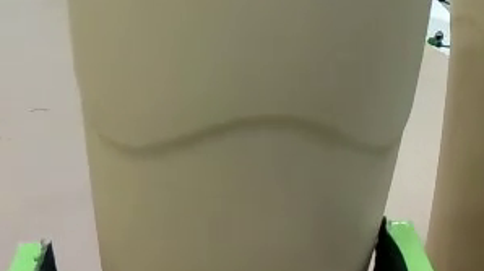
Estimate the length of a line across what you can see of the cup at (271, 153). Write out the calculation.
Physical span ≈ 6.5 cm
Endpoints: (88, 153), (397, 153)
Span in the image = 397 - 88 = 309 px
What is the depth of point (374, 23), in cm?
9.3
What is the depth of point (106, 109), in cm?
11.3
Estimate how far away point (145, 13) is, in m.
0.096
